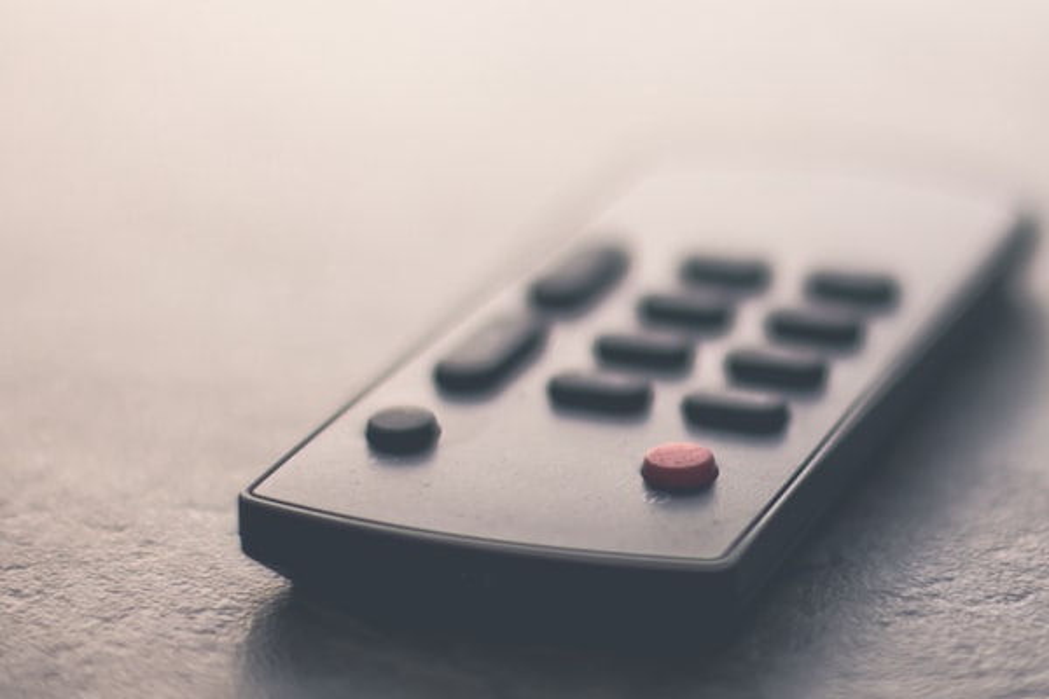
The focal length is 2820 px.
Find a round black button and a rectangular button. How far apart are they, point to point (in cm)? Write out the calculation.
Round black button: pixel (402, 430), depth ≈ 26.9 cm
Rectangular button: pixel (490, 353), depth ≈ 29.2 cm
Gap across the image ≈ 1.1 cm
Depth gap = 29.2 − 26.9 = 2.3 cm
Distance = √(gap across the image² + depth gap²) = √(1.1² + 2.3²) = 2.5 cm
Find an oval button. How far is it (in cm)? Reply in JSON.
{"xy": [679, 467], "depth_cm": 26.1}
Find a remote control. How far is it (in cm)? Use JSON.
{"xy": [639, 406], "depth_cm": 28.1}
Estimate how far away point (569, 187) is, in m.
0.39
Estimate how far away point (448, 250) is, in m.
0.36
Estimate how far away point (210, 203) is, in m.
0.38
